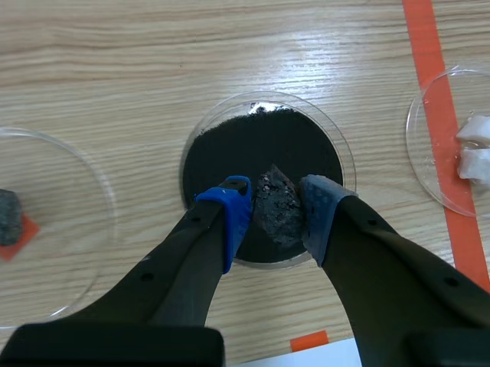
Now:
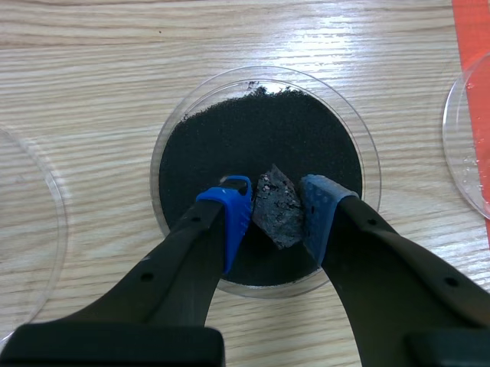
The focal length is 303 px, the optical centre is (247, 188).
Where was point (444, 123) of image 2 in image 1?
[407, 131]
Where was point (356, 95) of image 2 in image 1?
[335, 111]
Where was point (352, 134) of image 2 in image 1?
[333, 142]
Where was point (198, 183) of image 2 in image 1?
[214, 183]
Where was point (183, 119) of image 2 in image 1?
[200, 133]
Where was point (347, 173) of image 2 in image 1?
[331, 173]
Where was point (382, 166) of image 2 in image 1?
[358, 166]
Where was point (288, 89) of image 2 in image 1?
[281, 107]
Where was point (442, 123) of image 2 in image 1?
[406, 131]
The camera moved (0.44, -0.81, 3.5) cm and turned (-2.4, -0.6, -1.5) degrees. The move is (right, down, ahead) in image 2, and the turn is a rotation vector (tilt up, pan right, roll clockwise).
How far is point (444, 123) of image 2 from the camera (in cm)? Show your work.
Match in image 1: (407, 131)
Lens distortion: small
Without the rotation = (407, 131) rotated by (2.4, 0.6, 1.5) degrees = (414, 122)
Parallax in x = 414 - 444 = -30 px
Pixels from centre = 414 - 247 = 167 px
Depth = (focal length · move right - pixels from centre · move ahead) / parallax = (303 · 0.44 - 167 · 3.5) / (-30) = (133.32 - 584.5) / (-30) = -451.18 / (-30) = 15.0 cm
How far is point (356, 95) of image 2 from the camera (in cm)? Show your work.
Match in image 1: (335, 111)
Lens distortion: small
Without the rotation = (335, 111) rotated by (2.4, 0.6, 1.5) degrees = (342, 99)
Parallax in x = 342 - 356 = -14 px
Pixels from centre = 342 - 247 = 95 px
Depth = (focal length · move right - pixels from centre · move ahead) / parallax = (303 · 0.44 - 95 · 3.5) / (-14) = (133.32 - 332.5) / (-14) = -199.18 / (-14) = 14.2 cm
